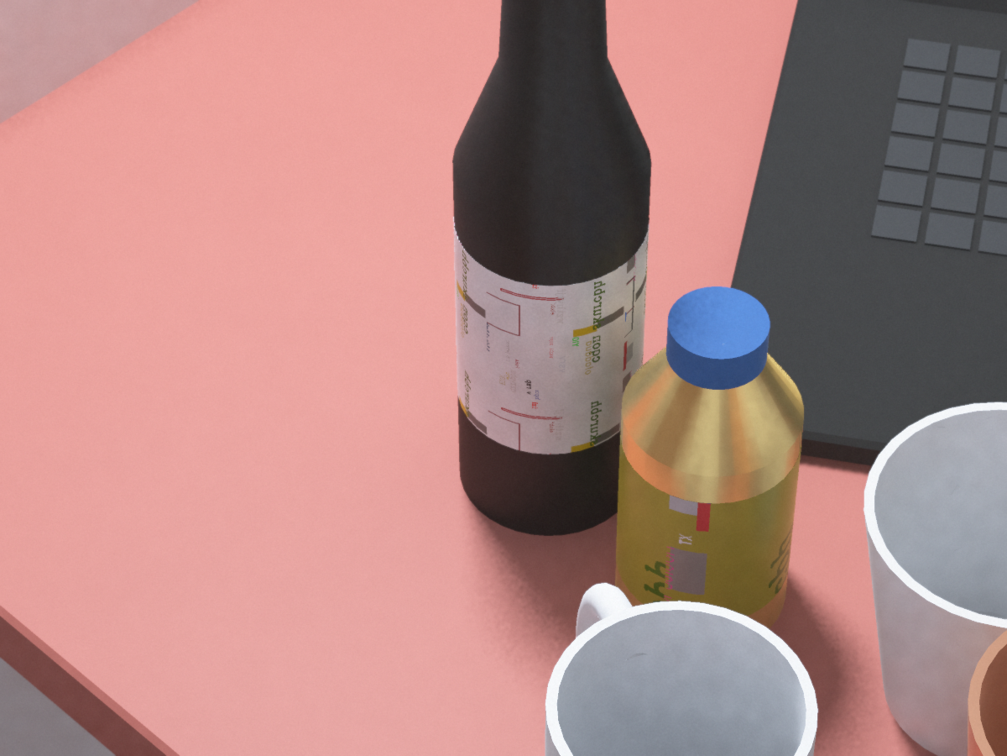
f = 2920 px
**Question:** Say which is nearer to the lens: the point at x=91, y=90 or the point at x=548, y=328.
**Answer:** In this photo, of the point at x=91, y=90 and the point at x=548, y=328, the one closer to the camera is the point at x=548, y=328.

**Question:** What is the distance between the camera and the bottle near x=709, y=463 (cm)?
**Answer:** The estimated depth of the bottle near x=709, y=463 from the camera is 86.4 cm.

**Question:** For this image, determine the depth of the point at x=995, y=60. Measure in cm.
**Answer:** Seen from the camera, the point at x=995, y=60 lies at a depth of 110.5 cm.

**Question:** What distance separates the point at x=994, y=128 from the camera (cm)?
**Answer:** The point at x=994, y=128 has a depth from the camera of 108.0 cm.

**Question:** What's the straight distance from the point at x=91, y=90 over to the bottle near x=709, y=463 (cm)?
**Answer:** The segment joining the point at x=91, y=90 and the bottle near x=709, y=463 has a length of 35.9 cm.

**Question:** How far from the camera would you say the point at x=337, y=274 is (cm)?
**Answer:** Relative to the camera, the point at x=337, y=274 sits at a depth of 104.6 cm.

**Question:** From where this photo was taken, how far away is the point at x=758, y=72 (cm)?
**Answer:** The photo places the point at x=758, y=72 at a depth of 112.1 cm.

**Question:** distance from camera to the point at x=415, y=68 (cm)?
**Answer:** In camera coordinates, the point at x=415, y=68 has a depth of 112.4 cm.

